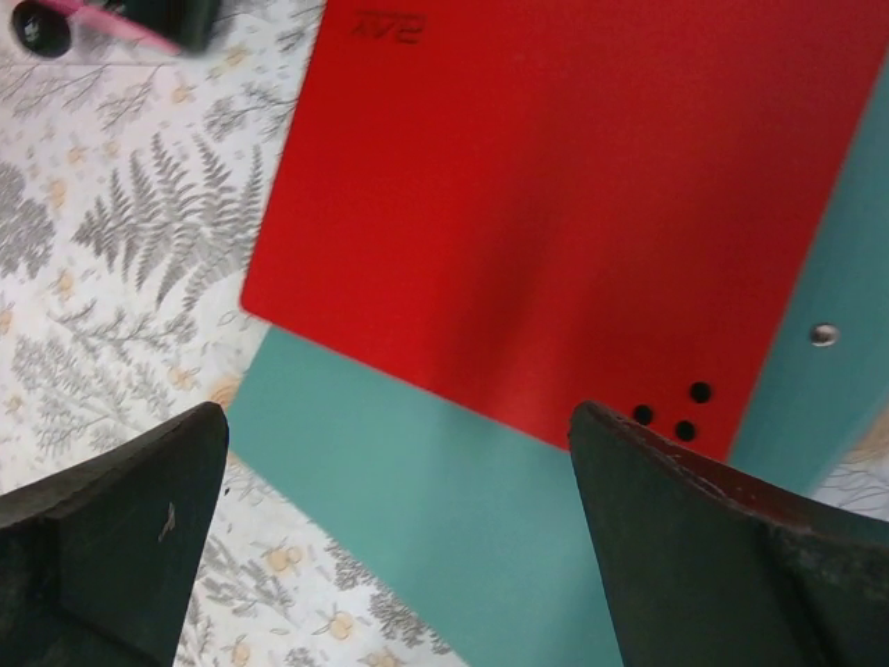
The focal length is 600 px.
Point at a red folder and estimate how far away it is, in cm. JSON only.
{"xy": [560, 166], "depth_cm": 24.2}
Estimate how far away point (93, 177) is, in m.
0.367
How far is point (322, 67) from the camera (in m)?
0.297
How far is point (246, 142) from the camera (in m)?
0.324
